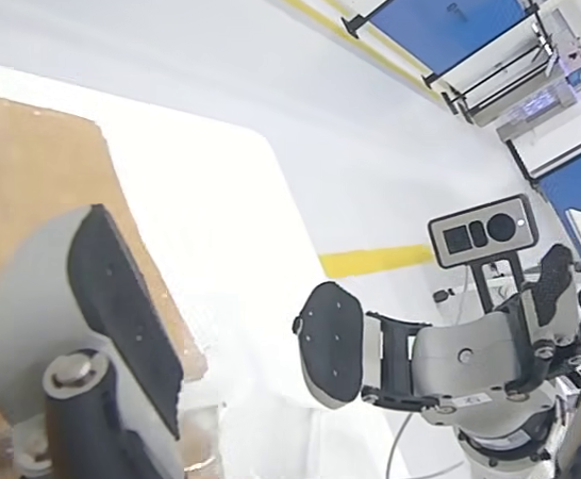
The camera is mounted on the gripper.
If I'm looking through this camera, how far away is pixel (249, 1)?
91.8 inches
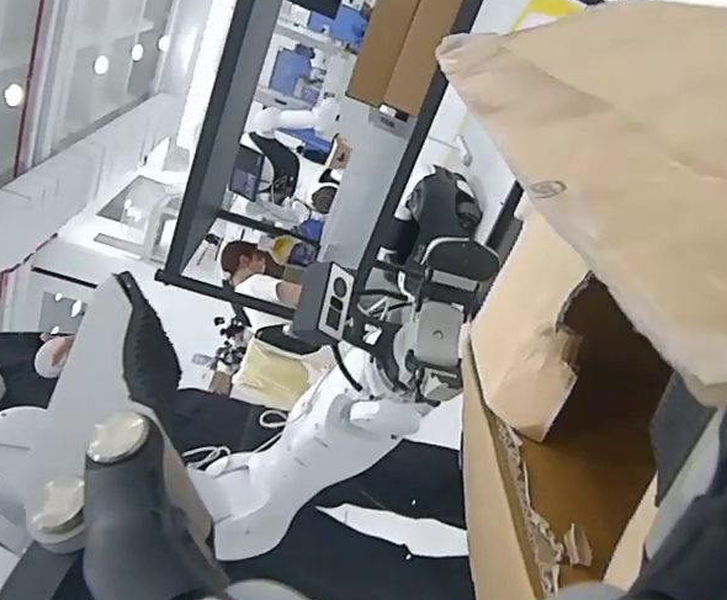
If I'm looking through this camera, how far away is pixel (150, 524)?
3.2 inches
